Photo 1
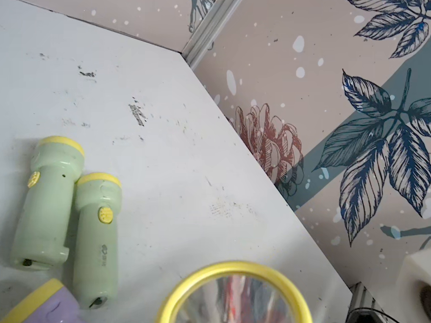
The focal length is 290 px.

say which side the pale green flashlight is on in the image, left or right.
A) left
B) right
A)
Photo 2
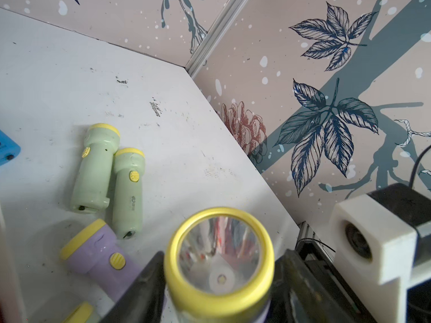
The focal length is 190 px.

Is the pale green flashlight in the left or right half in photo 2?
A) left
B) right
A)
